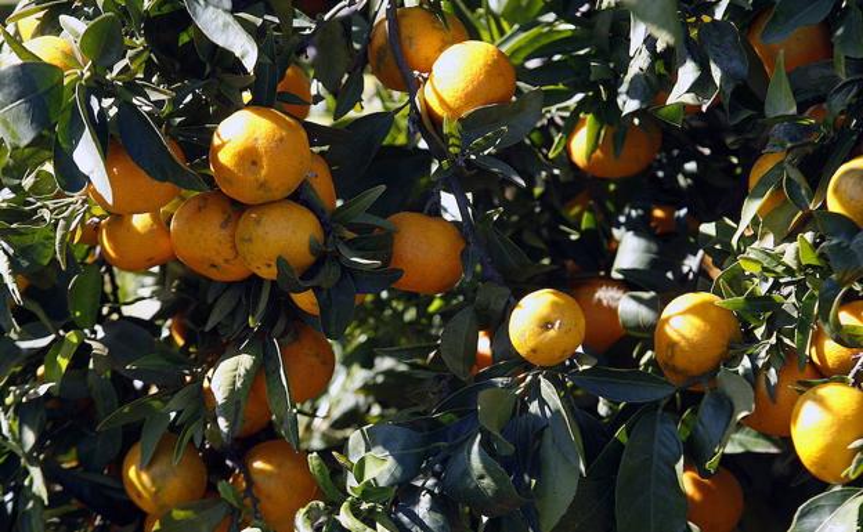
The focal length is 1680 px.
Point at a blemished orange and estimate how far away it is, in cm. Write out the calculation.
Pixel: (259, 155)
Edge pixels: (210, 162), (309, 149)
Size in the image = sqrt((309 - 210)^2 + (162 - 149)^2) = 100 px
Physical size: about 6.8 cm
Distance from the camera = focal length * physical size / size in the image = 1680 * 6.8 / 100 = 114.2 cm
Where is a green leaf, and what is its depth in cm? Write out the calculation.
Pixel: (623, 384)
Edge pixels: (569, 377), (675, 390)
Size in the image = sqrt((675 - 569)^2 + (390 - 377)^2) = 107 px
Physical size: about 7.7 cm
Distance from the camera = focal length * physical size / size in the image = 1680 * 7.7 / 107 = 120.9 cm
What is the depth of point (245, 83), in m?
1.20
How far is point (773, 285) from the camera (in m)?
1.19
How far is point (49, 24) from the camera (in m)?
1.27
